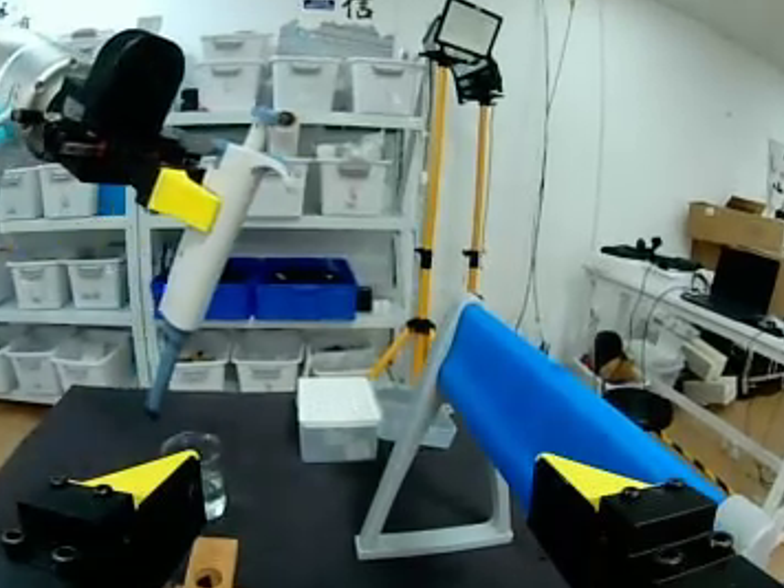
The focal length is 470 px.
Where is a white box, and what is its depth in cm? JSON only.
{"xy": [340, 410], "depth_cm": 59.5}
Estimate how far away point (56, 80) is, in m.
0.272
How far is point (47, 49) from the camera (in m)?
0.280
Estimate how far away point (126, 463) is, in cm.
52.6
